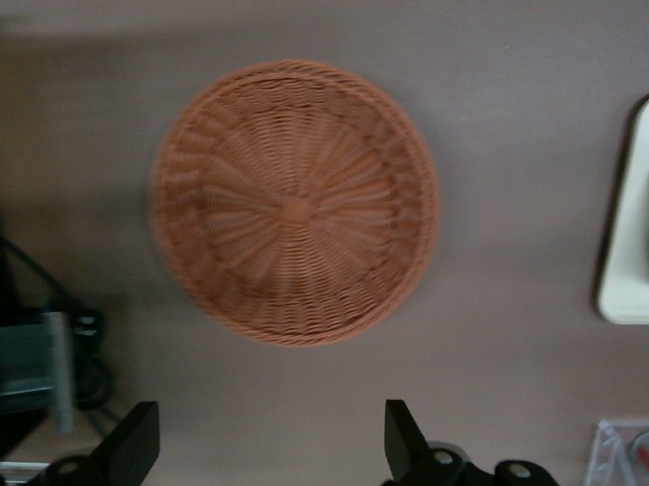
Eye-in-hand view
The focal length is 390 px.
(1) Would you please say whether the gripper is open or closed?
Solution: The gripper is open, with its two black fingers apart.
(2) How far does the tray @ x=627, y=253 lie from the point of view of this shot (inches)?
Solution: around 17.9 in
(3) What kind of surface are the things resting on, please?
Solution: A plain greyish-brown surface
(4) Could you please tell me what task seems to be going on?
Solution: Possibly reaching for a woven basket
